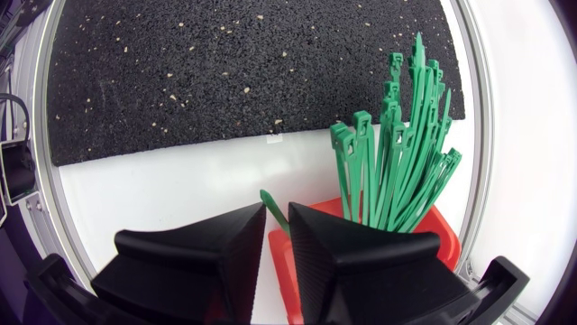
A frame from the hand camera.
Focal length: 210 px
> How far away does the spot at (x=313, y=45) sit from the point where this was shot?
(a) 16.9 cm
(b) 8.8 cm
(a) 16.9 cm
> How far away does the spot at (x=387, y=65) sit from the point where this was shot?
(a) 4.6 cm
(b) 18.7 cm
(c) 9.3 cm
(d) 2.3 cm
(b) 18.7 cm
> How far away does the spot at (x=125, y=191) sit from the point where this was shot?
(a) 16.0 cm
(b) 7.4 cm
(a) 16.0 cm
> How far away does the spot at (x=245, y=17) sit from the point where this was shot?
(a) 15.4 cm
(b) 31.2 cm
(a) 15.4 cm
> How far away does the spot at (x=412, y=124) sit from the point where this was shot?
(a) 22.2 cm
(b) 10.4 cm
(b) 10.4 cm
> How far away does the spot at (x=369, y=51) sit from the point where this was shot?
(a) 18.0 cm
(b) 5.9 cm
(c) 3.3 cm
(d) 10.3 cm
(a) 18.0 cm
